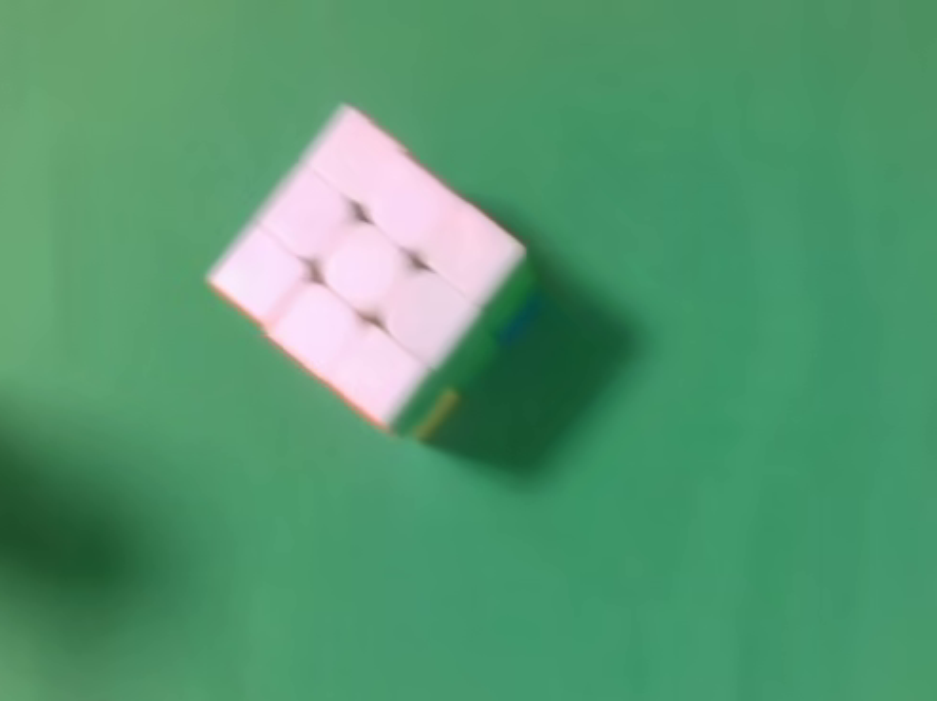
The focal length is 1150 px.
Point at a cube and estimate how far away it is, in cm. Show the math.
Pixel: (369, 272)
Endpoints: (273, 192), (485, 363)
Apparent size = √((485 - 273)² + (363 - 192)²) = 272 px
Physical size ≈ 7.4 cm
Distance from the camera = focal length × physical size / apparent size = 1150 × 7.4 / 272 = 31.3 cm
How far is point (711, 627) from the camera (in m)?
0.333
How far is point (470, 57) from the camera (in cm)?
35.0
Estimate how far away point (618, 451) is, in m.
0.338
